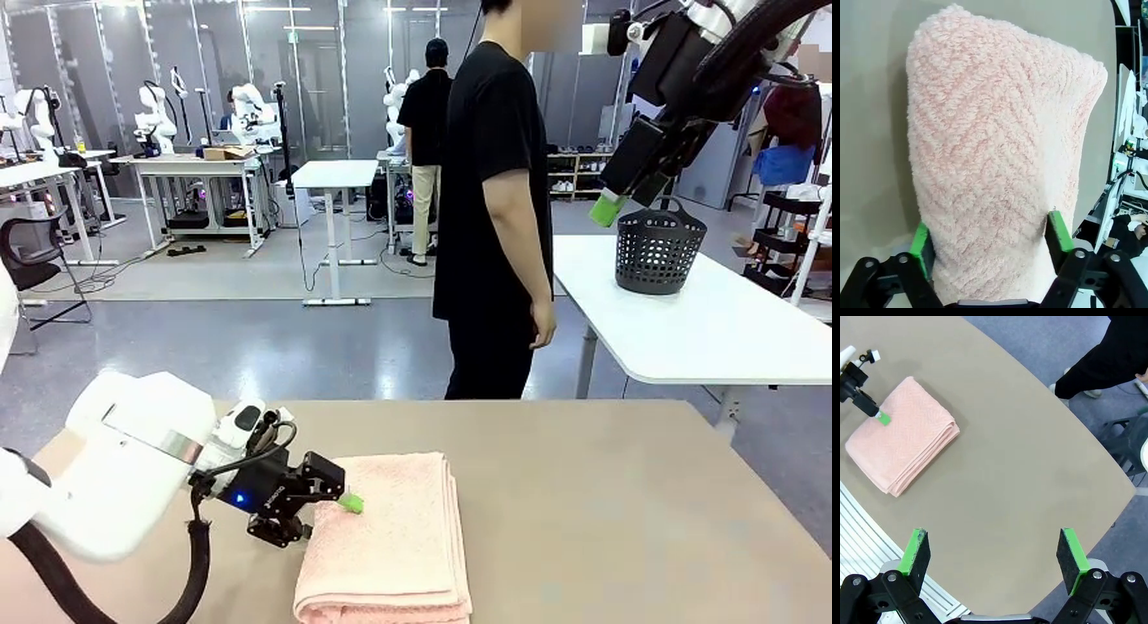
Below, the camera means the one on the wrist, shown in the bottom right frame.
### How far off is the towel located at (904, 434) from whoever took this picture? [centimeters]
52.9 cm

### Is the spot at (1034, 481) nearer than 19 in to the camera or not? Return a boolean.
false

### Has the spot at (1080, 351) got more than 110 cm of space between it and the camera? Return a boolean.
true

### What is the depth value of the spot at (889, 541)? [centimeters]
70.3 cm

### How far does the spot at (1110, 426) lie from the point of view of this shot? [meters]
1.500 m

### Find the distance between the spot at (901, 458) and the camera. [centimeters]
52.5 cm

